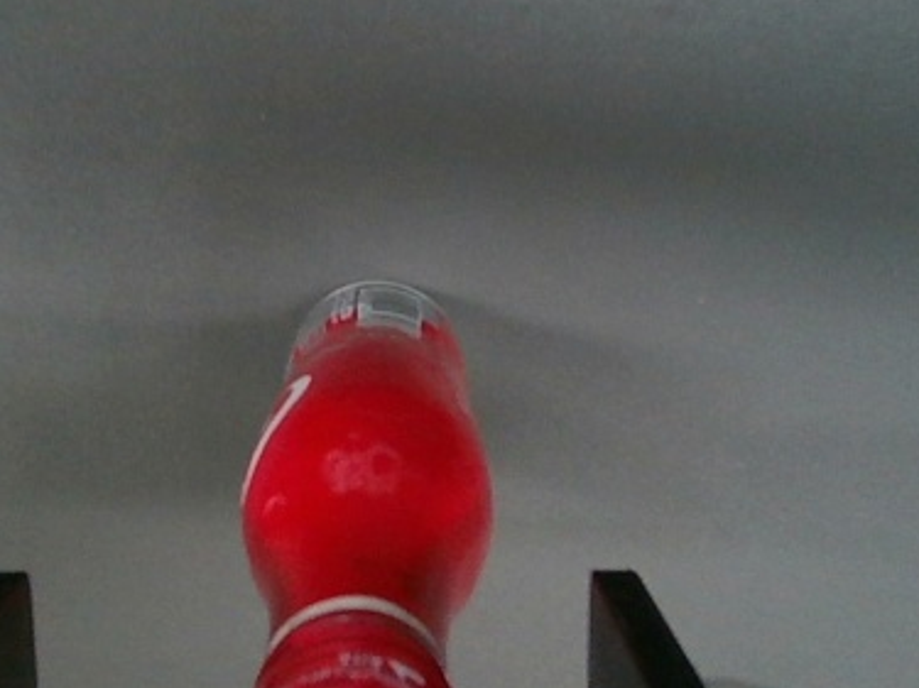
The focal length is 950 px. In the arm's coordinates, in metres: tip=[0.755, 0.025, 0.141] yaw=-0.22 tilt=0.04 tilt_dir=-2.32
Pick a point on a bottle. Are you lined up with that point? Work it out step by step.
Bottle: pixel (366, 598)
Where the gripper would land: (299, 589)
Gap right in the picture ≈ 0.011 m
Gap up in the picture ≈ 0.010 m
Picture right, in the arm's axes = (cos(yaw), sin(yaw)) = (cos(-0.22), sin(-0.22)) = (0.976, -0.218)
Picture up, in the arm's axes = (-sin(yaw), cos(yaw)) = (0.218, 0.976)
Move = gap right × picture right + gap up × picture up = 0.011 × (0.976, -0.218) + 0.010 × (0.218, 0.976) = (0.013, 0.007) m
Target = tip + move = (0.755, 0.025) + (0.013, 0.007) = (0.768, 0.032) m
Distance to move = √(0.013² + 0.007²) = 0.015 m
Lined up (within 0.02 m)? 0.015 < 0.02, so yes
